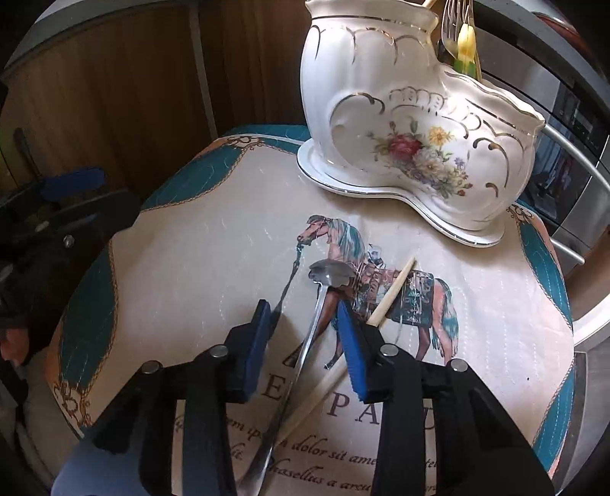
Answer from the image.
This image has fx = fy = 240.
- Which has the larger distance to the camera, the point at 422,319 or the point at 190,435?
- the point at 422,319
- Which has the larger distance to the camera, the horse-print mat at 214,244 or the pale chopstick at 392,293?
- the horse-print mat
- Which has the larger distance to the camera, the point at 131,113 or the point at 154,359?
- the point at 131,113
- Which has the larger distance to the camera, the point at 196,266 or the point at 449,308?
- the point at 196,266
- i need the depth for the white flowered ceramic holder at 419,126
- approximately 0.107 m
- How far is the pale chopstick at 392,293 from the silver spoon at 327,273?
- approximately 0.042 m
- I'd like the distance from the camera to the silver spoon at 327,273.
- approximately 0.143 m
